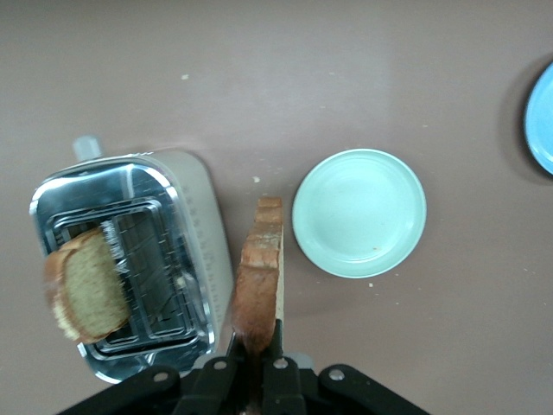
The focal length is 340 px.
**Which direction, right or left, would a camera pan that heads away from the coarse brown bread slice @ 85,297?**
right

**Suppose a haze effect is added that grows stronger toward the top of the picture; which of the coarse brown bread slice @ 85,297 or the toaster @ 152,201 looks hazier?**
the toaster

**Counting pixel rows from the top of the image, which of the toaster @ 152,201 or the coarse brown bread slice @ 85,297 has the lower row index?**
the toaster

